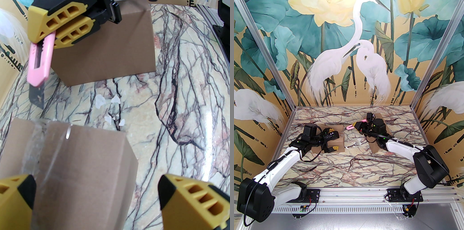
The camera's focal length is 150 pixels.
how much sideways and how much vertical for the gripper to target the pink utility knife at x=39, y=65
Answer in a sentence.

Jog 0.046 meters to the left and 0.061 meters up.

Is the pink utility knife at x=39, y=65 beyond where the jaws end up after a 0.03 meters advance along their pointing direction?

yep

